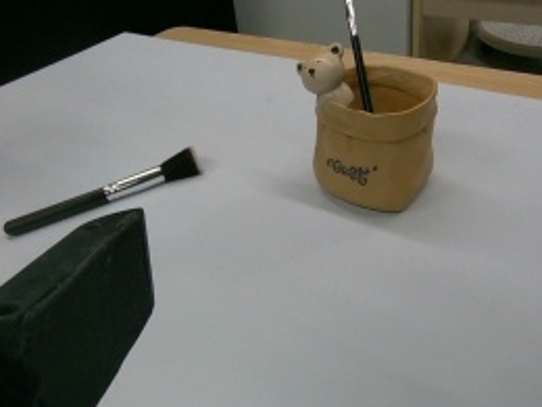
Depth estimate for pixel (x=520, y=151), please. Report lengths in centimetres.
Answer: Measured from the camera, pixel (x=520, y=151) is 33.2 centimetres away.
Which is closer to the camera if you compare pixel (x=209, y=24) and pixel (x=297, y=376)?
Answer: Checking pixel (x=209, y=24) against pixel (x=297, y=376), the one with less depth is pixel (x=297, y=376).
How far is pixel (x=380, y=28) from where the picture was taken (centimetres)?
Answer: In camera coordinates, pixel (x=380, y=28) has a depth of 154.0 centimetres.
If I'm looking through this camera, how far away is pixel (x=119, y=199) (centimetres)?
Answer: The depth at pixel (x=119, y=199) is 36.9 centimetres.
